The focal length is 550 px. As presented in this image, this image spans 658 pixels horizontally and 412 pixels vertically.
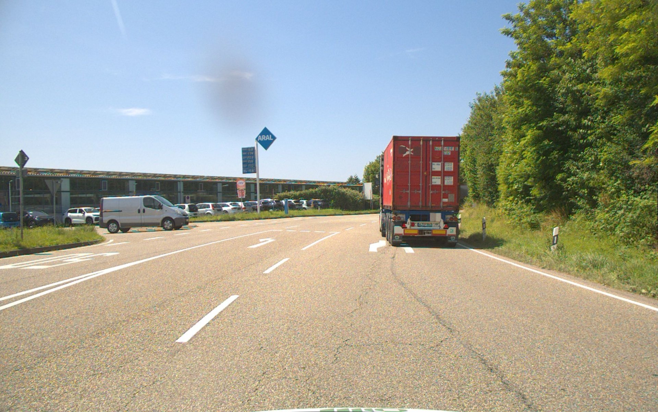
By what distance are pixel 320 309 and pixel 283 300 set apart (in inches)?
31.5

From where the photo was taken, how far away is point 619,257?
46.0 ft

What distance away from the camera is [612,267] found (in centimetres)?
1161

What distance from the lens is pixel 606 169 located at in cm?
1816

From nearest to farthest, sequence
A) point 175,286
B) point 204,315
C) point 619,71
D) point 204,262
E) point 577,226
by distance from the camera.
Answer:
point 204,315 < point 175,286 < point 204,262 < point 619,71 < point 577,226

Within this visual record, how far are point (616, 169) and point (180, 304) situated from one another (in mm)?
14944

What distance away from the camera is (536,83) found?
21.2 meters

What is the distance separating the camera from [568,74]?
67.2 feet

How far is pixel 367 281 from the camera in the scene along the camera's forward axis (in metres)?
11.2

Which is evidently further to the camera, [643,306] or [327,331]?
[643,306]

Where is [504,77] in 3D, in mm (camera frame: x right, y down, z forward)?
(7100, -4957, 23104)

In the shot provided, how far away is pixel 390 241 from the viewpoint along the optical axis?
817 inches

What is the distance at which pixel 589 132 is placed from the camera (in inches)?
724

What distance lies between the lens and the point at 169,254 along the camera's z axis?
15814mm

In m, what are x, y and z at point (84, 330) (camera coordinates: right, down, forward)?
(-2.95, 1.43, 6.54)

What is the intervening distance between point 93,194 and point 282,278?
5043 centimetres

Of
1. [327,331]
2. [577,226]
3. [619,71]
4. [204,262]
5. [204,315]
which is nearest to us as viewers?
[327,331]

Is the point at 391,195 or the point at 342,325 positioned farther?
the point at 391,195

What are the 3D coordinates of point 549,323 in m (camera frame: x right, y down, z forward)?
(2.81, 1.51, 7.22)

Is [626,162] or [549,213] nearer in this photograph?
[626,162]

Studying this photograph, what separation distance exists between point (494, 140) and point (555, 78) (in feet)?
49.1

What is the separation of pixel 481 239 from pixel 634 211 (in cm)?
752

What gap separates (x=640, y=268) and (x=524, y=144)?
12321 mm
